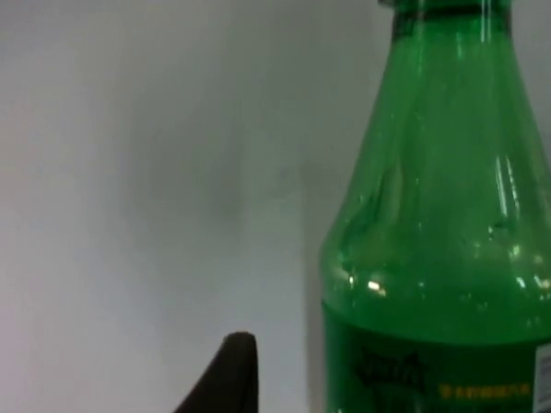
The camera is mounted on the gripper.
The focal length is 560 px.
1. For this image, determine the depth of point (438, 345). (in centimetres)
11.3 centimetres
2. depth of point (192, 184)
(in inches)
6.7 inches
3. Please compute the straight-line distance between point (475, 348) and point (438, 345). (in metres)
0.007 metres
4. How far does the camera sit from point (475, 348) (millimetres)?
112 millimetres
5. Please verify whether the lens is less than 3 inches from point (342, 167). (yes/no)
no
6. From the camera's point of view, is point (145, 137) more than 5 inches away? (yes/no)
yes
